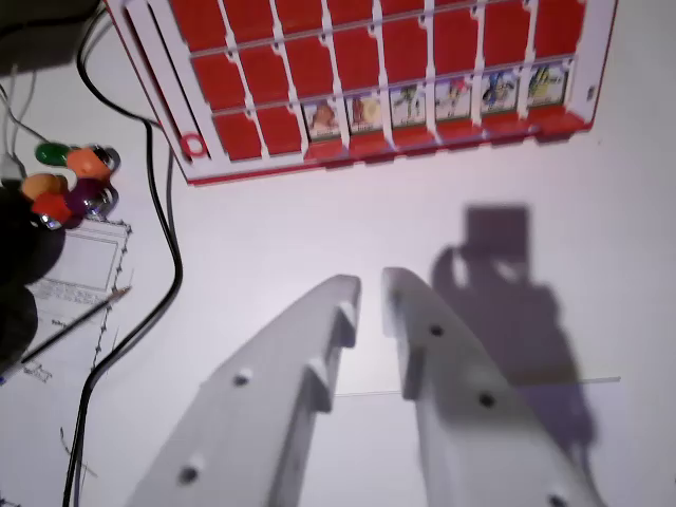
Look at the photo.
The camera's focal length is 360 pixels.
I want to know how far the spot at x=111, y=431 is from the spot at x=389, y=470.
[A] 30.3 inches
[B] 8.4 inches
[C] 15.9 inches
[B] 8.4 inches
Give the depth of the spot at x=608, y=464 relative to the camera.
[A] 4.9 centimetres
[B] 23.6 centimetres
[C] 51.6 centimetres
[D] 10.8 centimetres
[B] 23.6 centimetres
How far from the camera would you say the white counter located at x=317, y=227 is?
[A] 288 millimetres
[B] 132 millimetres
[A] 288 millimetres
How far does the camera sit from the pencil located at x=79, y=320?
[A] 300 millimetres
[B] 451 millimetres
[A] 300 millimetres
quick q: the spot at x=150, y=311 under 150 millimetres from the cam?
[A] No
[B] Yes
[A] No
